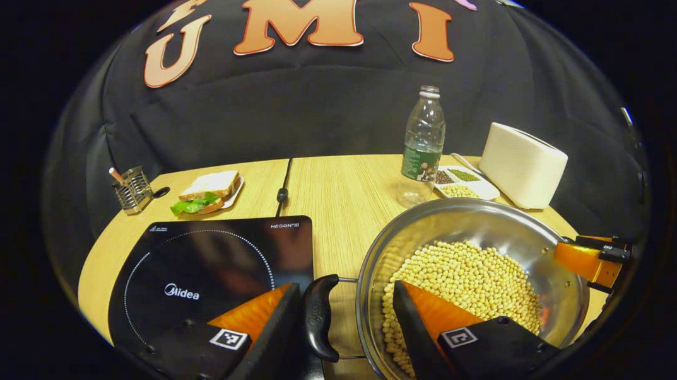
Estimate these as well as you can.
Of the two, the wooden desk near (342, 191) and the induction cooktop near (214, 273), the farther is the wooden desk.
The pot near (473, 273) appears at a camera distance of 19 cm.
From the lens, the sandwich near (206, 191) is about 32 cm away.
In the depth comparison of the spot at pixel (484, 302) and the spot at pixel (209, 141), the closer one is the spot at pixel (484, 302).
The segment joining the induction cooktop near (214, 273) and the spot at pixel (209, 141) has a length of 61 cm.
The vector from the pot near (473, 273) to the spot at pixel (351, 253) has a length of 17 cm.
